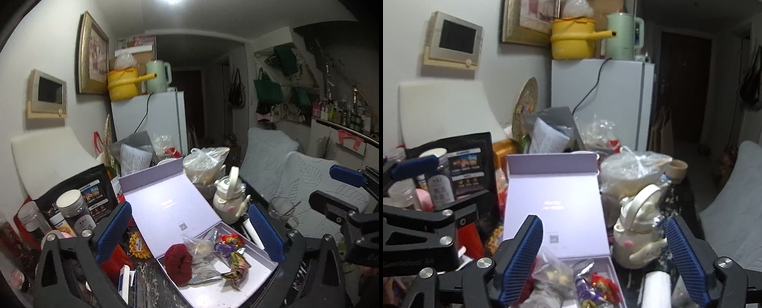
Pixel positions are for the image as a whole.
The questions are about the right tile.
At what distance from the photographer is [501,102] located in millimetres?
858

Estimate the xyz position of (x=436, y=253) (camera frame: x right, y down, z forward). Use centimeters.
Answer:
(-7.4, 5.1, 9.0)

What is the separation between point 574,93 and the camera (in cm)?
106.8

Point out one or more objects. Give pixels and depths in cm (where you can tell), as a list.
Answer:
- glass (683, 297)
- cream kettle-shaped bottle (641, 229): 38.3 cm
- bag (552, 275): 34.6 cm
- white roll (657, 297): 32.6 cm

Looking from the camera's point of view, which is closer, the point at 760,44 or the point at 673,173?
the point at 673,173

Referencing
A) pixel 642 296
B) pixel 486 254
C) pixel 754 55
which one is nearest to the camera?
pixel 642 296

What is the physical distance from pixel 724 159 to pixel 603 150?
2.019m

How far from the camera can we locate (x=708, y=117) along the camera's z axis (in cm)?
327.0

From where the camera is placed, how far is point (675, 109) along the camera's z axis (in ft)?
11.334

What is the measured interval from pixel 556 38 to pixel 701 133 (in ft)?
11.326

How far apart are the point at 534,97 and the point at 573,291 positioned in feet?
2.303

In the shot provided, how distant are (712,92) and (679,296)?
3.807 metres

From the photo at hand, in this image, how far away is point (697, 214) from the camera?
1.964 feet

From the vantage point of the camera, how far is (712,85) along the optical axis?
3.054 m

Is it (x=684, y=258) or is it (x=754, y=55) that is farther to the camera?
(x=754, y=55)

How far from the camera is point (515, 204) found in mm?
488

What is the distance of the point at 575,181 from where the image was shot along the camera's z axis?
0.537 m

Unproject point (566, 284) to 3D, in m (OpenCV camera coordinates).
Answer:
(-0.018, 0.238, 0.350)
